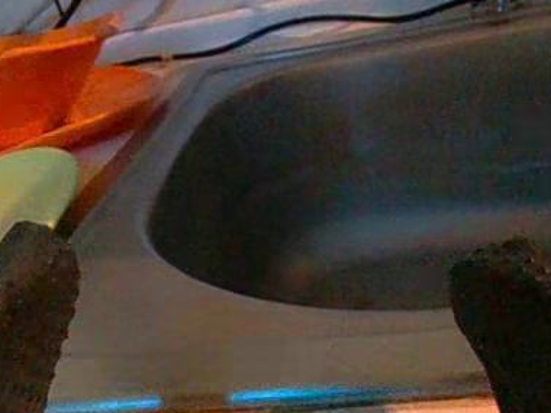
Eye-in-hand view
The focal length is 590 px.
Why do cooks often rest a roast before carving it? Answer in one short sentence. Resting helps the meat keep more of its juices when it is cut.
Distance, the sink seen at 422,177 to point 45,252? approximately 41 centimetres
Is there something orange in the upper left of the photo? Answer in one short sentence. Yes, there is something orange in the upper left.
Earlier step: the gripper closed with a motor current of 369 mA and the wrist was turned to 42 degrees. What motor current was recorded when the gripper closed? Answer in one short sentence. The motor current was 369 mA.
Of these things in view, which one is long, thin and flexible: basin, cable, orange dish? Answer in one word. Cable
Give the depth of the sink seen at 422,177 relative to the camera. approximately 46 centimetres
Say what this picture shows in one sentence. The picture shows a metal sink with orange and pale green items to its left, a dark cable behind it, and two dark gripper fingers at the lower edges.
Which is nearest the camera out of point 45,252 and point 250,165? point 45,252
